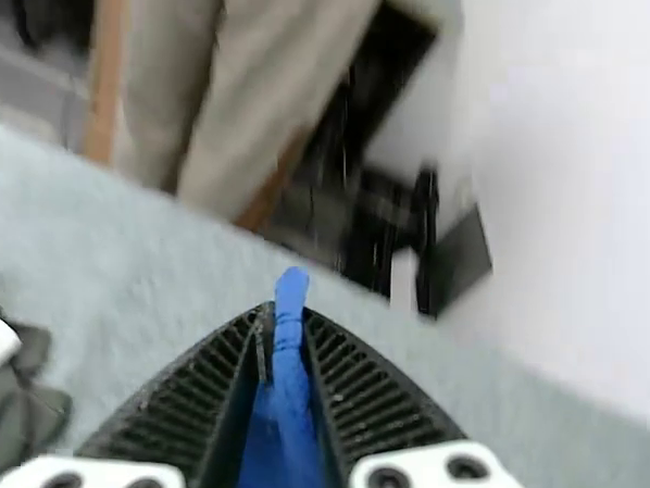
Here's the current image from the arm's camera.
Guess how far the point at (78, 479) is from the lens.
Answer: Approximately 7.1 centimeters.
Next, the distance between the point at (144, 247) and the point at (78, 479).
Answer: Approximately 47.7 centimeters.
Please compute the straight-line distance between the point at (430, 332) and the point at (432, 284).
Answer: Approximately 80.3 centimeters.
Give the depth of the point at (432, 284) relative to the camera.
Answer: Approximately 138.1 centimeters.
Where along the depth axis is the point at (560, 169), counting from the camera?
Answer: Approximately 102.1 centimeters.
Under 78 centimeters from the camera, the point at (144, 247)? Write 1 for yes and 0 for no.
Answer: 1
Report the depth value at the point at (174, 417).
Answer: Approximately 8.9 centimeters.
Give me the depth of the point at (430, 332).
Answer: Approximately 59.6 centimeters.
